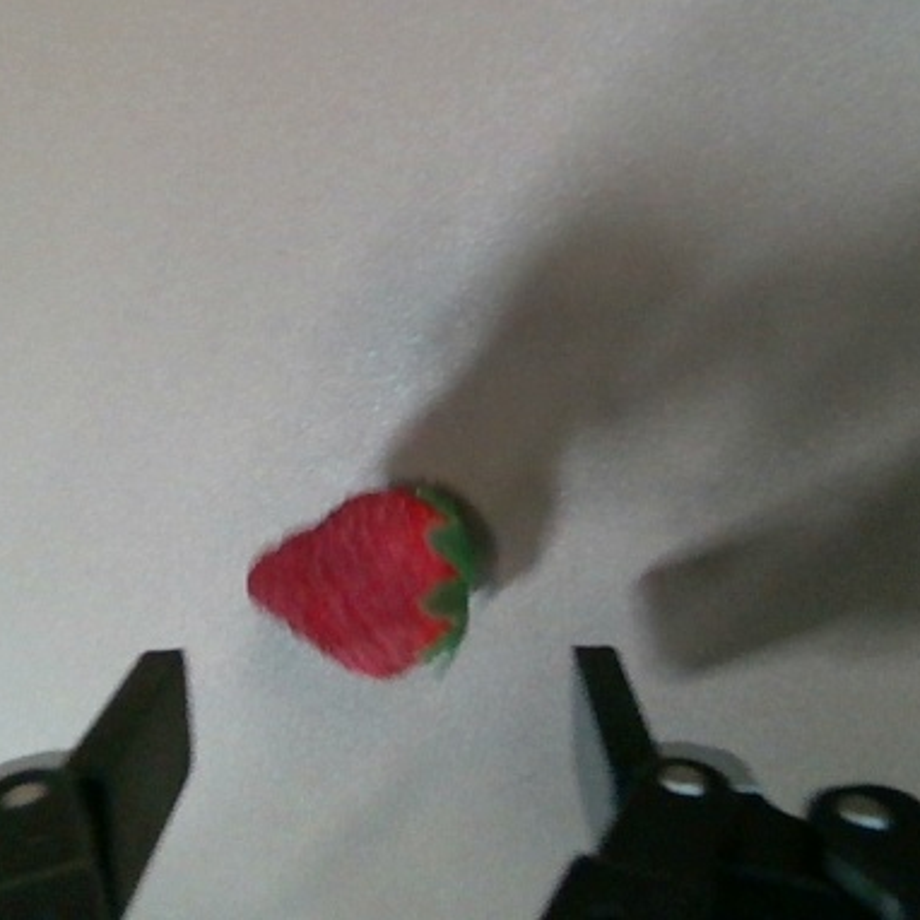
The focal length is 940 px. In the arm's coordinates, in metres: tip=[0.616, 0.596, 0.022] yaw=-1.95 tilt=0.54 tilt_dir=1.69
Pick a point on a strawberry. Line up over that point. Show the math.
Strawberry: pixel (374, 584)
Spot straight below the gripper: (383, 682)
Offset right in the picture ≈ -0.002 m
Offset up in the picture ≈ 0.020 m
Picture right, in the arm's axes = (cos(yaw), sin(yaw)) = (cos(-1.95), sin(-1.95)) = (-0.370, -0.929)
Picture up, in the arm's axes = (-sin(yaw), cos(yaw)) = (0.929, -0.370)
Move = offset right * picture right + offset up * picture up = -0.002 * (-0.370, -0.929) + 0.020 * (0.929, -0.370) = (0.019, -0.006) m
New position = tip + move = (0.616, 0.596) + (0.019, -0.006) = (0.635, 0.590) m
Distance to move = sqrt(0.019^2 + (-0.006)^2) = 0.01992 m
Lined up already (within 0.02 m)? 0.01992 < 0.02, so yes
